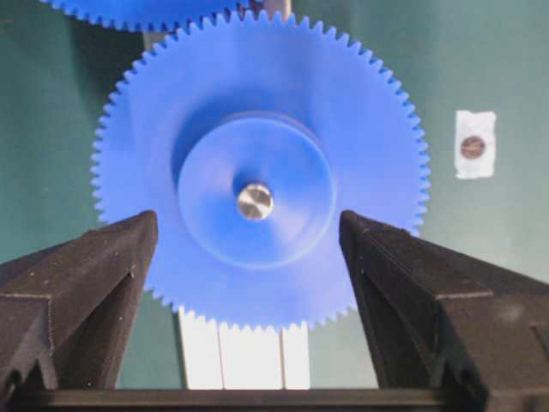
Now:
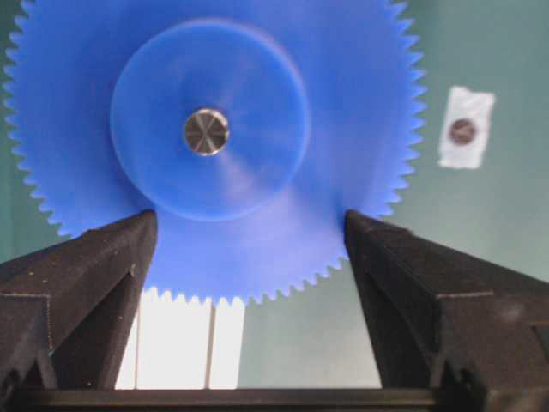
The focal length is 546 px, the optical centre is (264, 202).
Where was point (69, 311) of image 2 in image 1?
on the gripper
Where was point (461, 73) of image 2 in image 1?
[462, 98]
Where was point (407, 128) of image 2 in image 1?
[415, 171]
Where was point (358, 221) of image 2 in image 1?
on the gripper
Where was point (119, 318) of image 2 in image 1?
on the gripper
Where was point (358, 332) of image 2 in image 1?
hidden
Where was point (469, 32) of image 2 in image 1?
[463, 62]
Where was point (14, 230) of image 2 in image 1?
hidden
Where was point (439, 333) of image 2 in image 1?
on the gripper
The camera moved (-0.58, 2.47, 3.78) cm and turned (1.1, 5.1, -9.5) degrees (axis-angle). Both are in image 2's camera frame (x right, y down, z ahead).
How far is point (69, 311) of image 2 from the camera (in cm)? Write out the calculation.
Same point in image 1: it moves with the camera, so can't triangulate
Estimated depth ≈ 10.6 cm
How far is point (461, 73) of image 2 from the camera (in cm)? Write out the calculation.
Same point in image 1: (462, 98)
Lens distortion: small
Corrected for the turn = (462, 98) rotated by (-1.1, -5.1, 9.5) degrees = (421, 141)
Shift in y = 141 - 73 = 68 px
Pixels from centre = 141 - 202 = -61 px
Depth = (focal length · move down - pixels from centre · move ahead) / shift = (546 · 2.47 - (-61) · 3.78) / 68 = (1348.62 - (-230.58)) / 68 = 1579.2 / 68 = 23.2 cm
